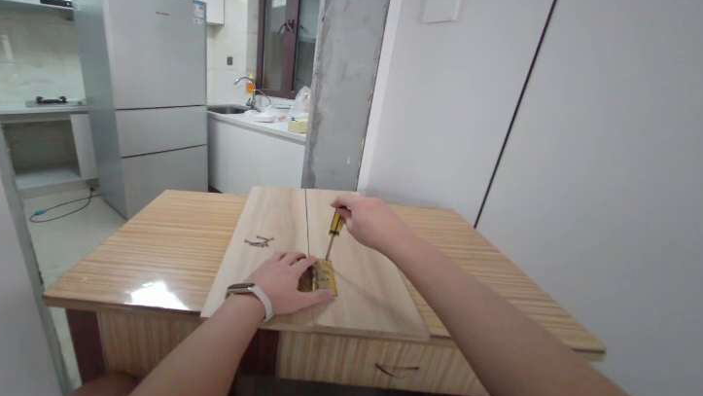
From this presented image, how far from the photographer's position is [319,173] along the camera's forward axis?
4.066 feet

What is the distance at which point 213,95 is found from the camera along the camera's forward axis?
102.11 inches

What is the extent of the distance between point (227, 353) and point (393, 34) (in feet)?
3.309

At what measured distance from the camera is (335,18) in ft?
2.833

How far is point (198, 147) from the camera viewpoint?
1786 millimetres

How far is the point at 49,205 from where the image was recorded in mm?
1794

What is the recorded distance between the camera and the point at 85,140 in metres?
1.679

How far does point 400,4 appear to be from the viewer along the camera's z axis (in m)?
0.779

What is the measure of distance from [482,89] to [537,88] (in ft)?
0.358

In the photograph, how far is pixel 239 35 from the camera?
2045 mm

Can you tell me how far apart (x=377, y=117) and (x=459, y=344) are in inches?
33.21

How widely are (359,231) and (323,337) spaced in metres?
0.257

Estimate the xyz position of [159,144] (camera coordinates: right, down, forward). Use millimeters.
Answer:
(-1114, -382, 1547)

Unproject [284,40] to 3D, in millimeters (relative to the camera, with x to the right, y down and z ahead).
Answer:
(-457, -1499, 1909)

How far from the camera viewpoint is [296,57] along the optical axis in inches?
76.33

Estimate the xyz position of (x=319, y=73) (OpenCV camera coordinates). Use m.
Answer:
(-0.104, -0.583, 1.001)
